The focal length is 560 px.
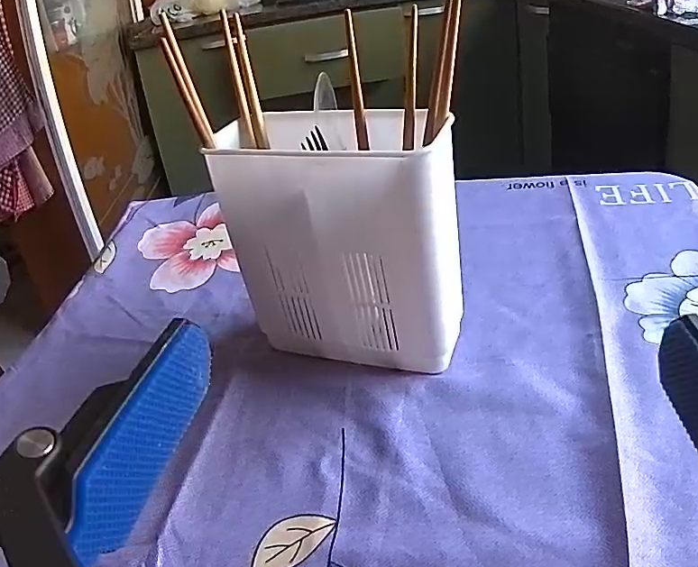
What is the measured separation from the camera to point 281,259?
336mm

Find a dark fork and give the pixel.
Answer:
(313, 141)

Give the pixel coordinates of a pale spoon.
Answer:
[325, 94]

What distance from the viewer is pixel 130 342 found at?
42.9 centimetres

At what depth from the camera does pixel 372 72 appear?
1.590m

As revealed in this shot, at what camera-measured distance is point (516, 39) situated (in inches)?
63.84

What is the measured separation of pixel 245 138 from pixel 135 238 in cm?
28.7

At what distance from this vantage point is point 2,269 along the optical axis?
178mm

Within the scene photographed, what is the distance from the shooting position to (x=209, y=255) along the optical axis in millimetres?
527

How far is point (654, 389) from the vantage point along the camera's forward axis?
29.9 cm

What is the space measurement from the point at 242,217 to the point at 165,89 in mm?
1560

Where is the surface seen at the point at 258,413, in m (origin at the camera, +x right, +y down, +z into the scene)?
(-0.059, 0.085, 0.350)

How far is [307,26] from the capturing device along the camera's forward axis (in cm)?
149.9

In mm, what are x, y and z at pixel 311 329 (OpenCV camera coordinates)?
(-25, 31, 366)

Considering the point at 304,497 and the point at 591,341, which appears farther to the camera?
the point at 591,341

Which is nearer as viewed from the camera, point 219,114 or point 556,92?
point 556,92

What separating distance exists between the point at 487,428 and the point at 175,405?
23.8 cm

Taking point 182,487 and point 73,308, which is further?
point 73,308

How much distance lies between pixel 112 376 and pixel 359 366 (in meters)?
0.190
